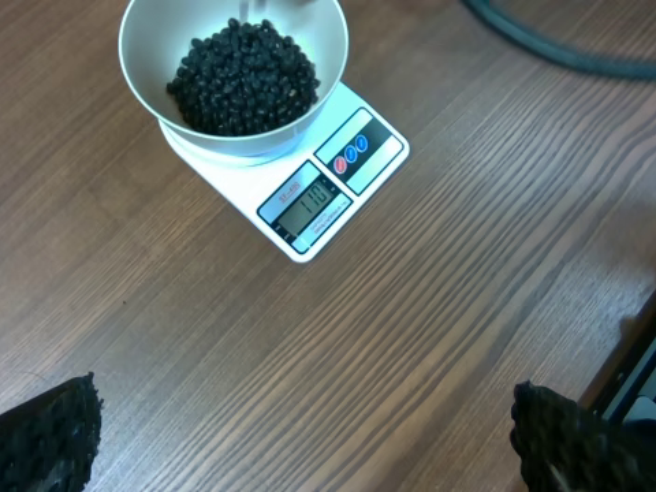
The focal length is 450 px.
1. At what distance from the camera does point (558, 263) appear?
407 millimeters
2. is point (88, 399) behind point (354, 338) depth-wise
no
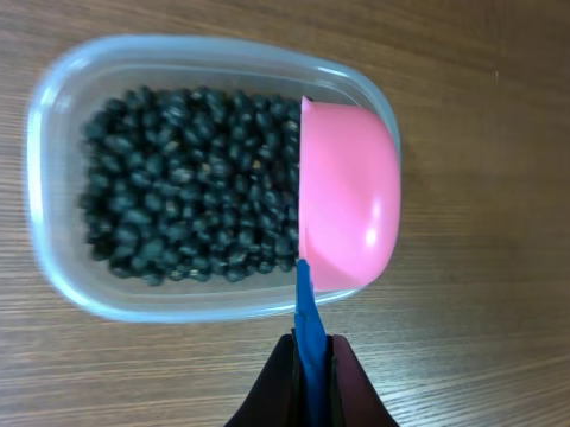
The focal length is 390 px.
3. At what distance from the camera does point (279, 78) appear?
181 millimeters
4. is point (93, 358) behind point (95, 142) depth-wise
yes
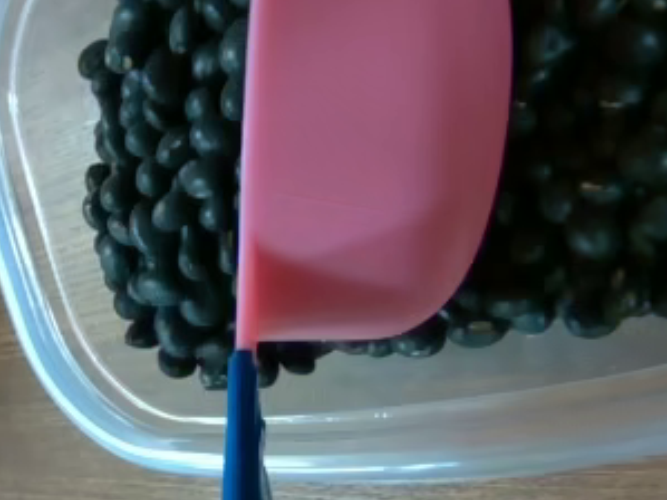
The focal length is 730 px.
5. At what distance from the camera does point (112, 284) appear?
157 millimeters
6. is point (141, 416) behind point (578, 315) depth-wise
yes
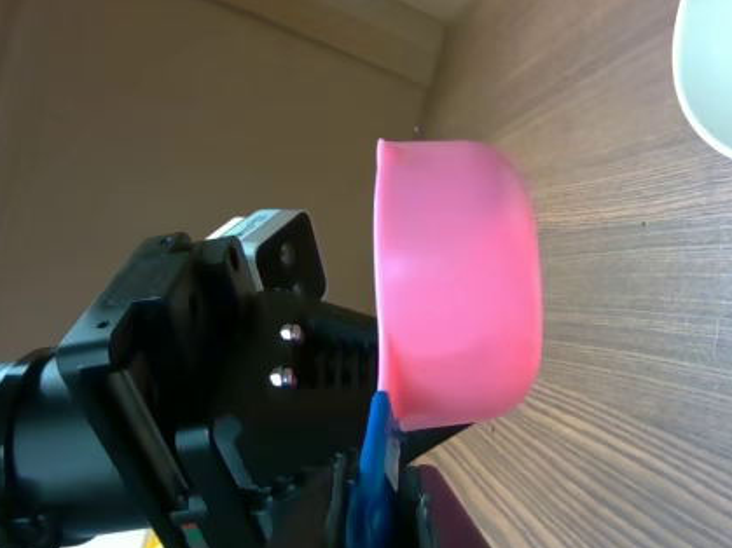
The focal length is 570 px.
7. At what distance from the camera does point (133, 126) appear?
806 millimeters
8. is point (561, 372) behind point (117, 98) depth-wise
no
